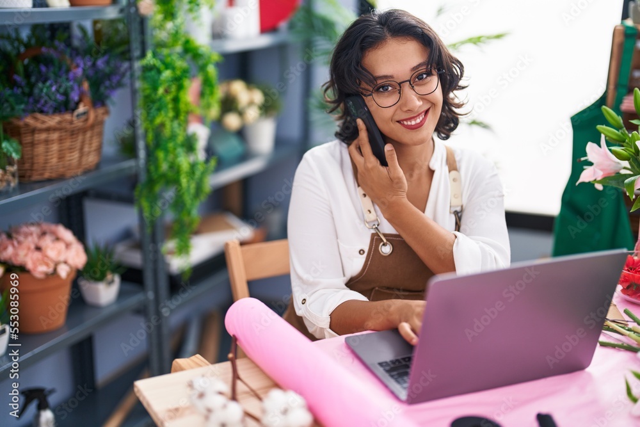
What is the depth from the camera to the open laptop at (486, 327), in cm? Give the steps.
Opposite edges: (344, 339), (616, 288)
Real span across the view ≈ 37.3 cm
Apparent span = sqrt((616 - 344)^2 + (339 - 288)^2) = 277 px
Focal length ≈ 620 px
Depth = focal length * real span / apparent span = 620 * 37.3 / 277 = 83.5 cm
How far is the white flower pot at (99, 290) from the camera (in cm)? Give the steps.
Opposite edges: (77, 283), (120, 283)
Real span across the view ≈ 13.7 cm
Apparent span = 120 - 77 = 43 px
Depth = focal length * real span / apparent span = 620 * 13.7 / 43 = 197.5 cm
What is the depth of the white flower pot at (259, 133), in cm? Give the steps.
Opposite edges: (261, 117), (261, 155)
Real span across the view ≈ 16.8 cm
Apparent span = 155 - 117 = 38 px
Depth = focal length * real span / apparent span = 620 * 16.8 / 38 = 274.1 cm
